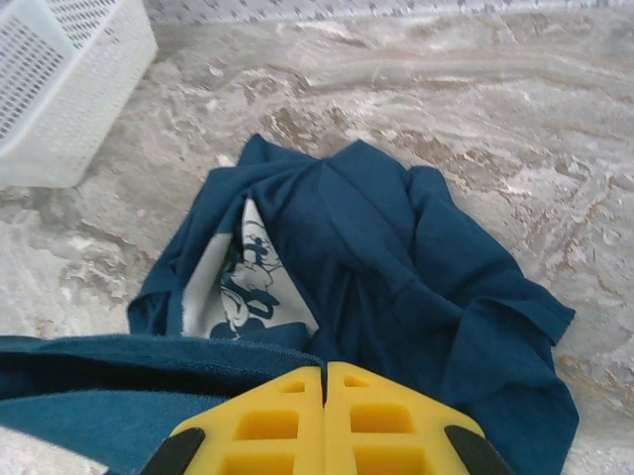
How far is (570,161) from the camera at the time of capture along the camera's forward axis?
32.7 cm

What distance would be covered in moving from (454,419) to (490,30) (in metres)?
0.48

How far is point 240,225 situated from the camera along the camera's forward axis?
333mm

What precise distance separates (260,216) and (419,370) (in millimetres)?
171

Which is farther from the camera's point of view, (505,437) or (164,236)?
(164,236)

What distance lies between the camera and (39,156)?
1.410 ft

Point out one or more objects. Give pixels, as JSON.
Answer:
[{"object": "hem", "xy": [287, 357]}, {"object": "shirt", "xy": [416, 267]}]

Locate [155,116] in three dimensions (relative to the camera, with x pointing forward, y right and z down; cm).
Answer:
(52.8, -22.4, -16.7)

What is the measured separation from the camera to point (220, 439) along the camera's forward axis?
61mm

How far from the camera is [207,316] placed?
329 millimetres

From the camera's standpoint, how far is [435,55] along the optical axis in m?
0.43

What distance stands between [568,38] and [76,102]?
1.812 feet

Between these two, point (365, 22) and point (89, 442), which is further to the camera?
point (365, 22)

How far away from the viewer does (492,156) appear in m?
0.35

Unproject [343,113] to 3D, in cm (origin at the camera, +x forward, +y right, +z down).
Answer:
(43.0, 2.8, -13.9)

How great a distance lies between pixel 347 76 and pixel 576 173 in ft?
0.88

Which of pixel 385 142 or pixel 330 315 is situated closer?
pixel 330 315

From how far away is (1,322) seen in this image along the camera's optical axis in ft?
1.38
